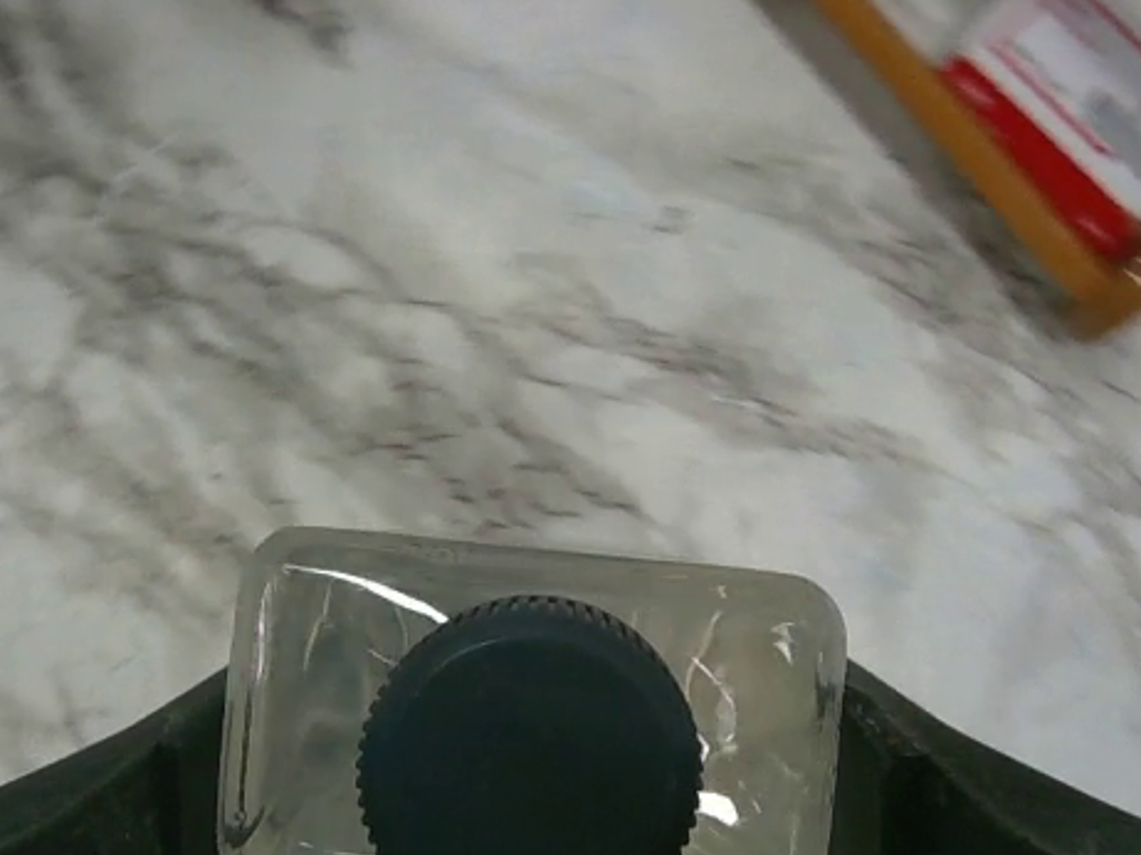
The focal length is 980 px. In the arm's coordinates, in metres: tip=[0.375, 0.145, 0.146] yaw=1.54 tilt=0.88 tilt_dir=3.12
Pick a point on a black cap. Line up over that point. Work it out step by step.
Black cap: at (527, 779)
Spot straight below the gripper: (540, 667)
Gap right in the image ~ 0.001 m
Gap up in the image ~ -0.005 m
Image right, in the arm's axes = (cos(yaw), sin(yaw)) = (cos(1.54), sin(1.54)) = (0.031, 1.000)
Image up, in the arm's axes = (-sin(yaw), cos(yaw)) = (-1.000, 0.031)
Move = gap right * image right + gap up * image up = 0.001 * (0.031, 1.000) + (-0.005) * (-1.000, 0.031) = (0.005, 0.001) m
Goal = tip + move = (0.375, 0.145) + (0.005, 0.001) = (0.380, 0.146) m
Distance to move = sqrt(0.005**2 + 0.001**2) = 0.005 m
Lined up to begin with (within 0.02 m)? 0.005 < 0.02, so yes
